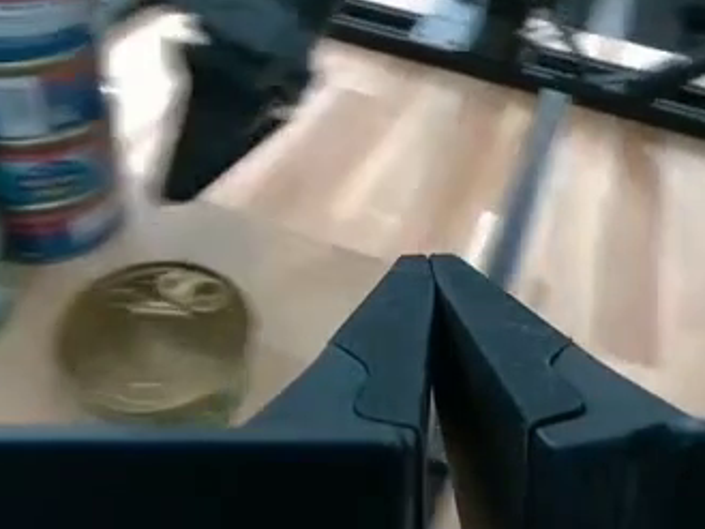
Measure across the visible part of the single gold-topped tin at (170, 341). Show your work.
Actual size ≈ 9.1 cm
Opposite edges: (54, 337), (251, 345)
Size in pixels = √((251 - 54)² + (345 - 337)²) = 197 px
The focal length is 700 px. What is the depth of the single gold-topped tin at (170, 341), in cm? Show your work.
Depth = focal length × actual size / size in pixels = 700 × 9.1 / 197 = 32.3 cm
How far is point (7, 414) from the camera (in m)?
0.303
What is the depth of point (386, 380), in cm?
6.5
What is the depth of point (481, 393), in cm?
7.4
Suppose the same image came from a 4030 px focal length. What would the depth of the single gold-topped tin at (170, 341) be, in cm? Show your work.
Depth = focal length × actual size / size in pixels = 4030 × 9.1 / 197 = 186.2 cm
